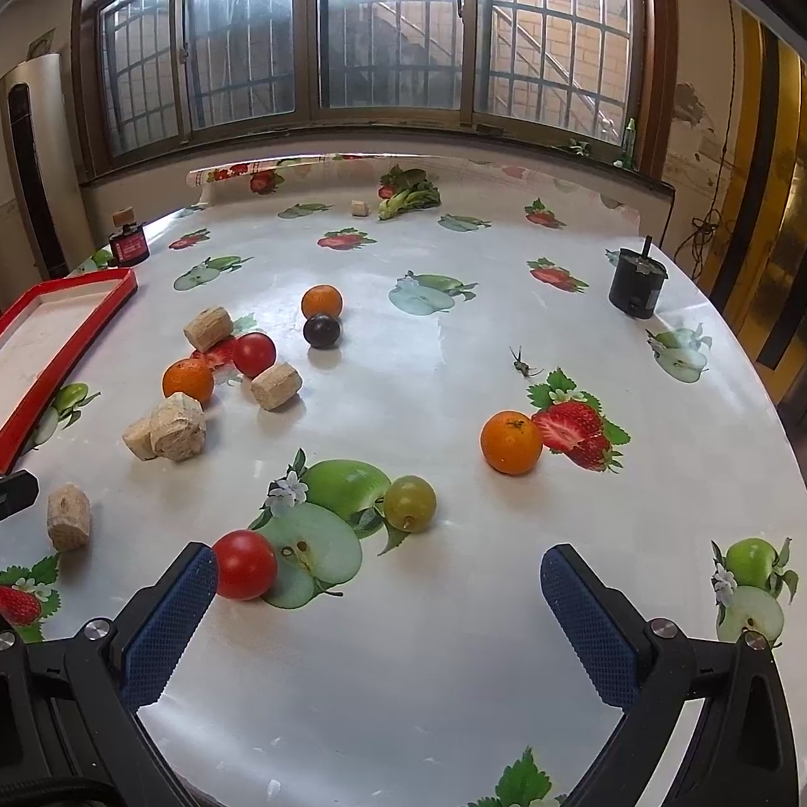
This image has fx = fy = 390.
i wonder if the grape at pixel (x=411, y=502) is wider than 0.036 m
nope

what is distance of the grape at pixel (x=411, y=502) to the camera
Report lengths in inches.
I'd say 7.0 in.

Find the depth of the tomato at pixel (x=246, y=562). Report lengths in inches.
Its depth is about 5.9 in.

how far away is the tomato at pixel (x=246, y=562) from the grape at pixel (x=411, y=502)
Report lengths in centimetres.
Approximately 7.8 cm.

